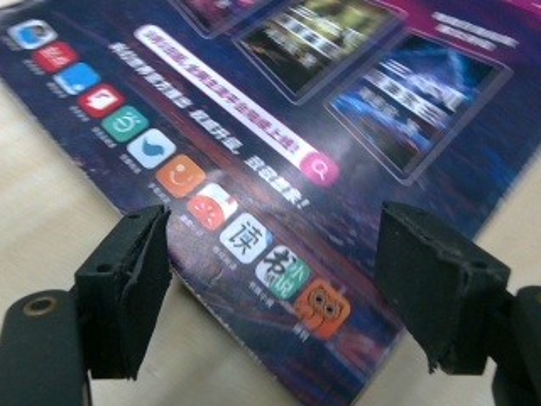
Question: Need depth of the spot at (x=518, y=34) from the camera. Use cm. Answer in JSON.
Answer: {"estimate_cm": 16.6}

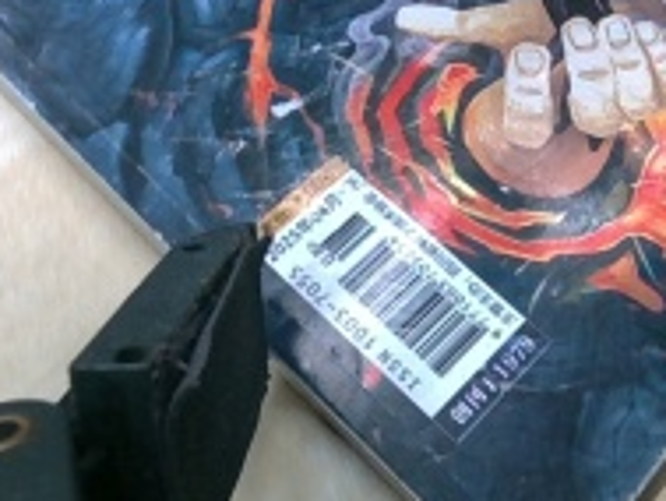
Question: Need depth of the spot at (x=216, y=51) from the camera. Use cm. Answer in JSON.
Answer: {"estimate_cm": 13.4}

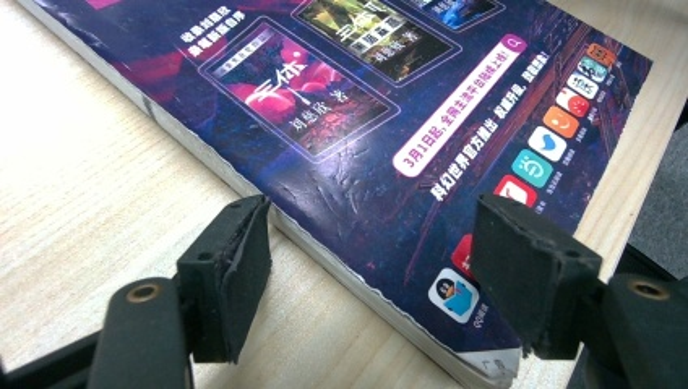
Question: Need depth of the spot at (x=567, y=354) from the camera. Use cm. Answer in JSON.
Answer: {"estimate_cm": 6.7}

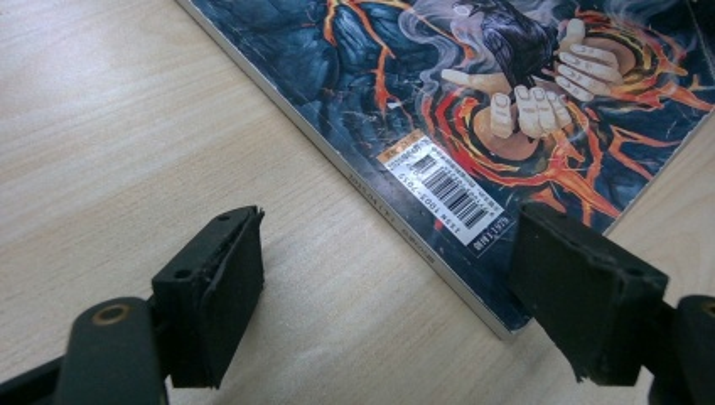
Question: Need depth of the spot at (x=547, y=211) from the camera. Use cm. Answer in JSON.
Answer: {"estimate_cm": 8.5}

